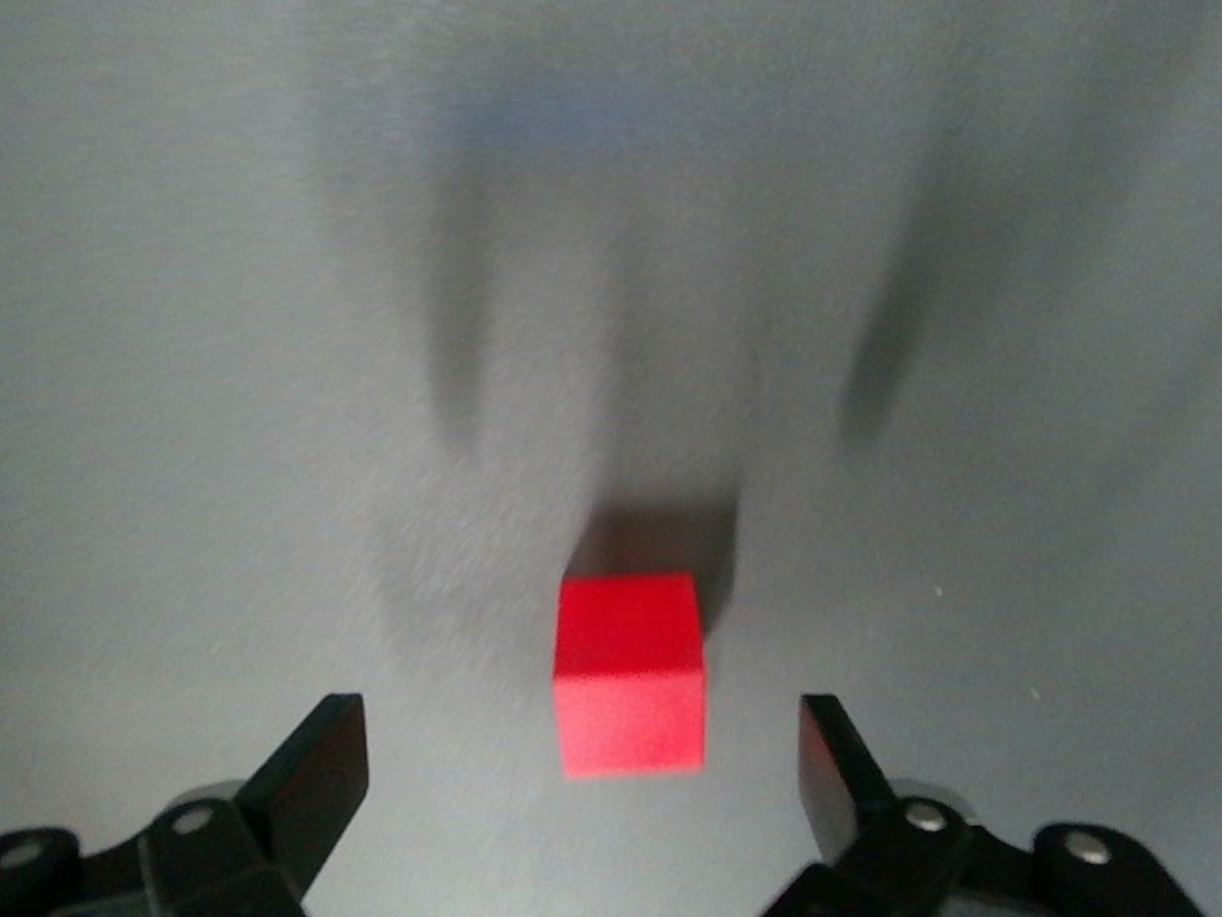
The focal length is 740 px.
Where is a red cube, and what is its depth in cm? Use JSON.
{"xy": [631, 675], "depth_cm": 16.4}
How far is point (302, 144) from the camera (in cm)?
13.9
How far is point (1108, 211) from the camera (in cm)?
14.7
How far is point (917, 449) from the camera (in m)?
0.17
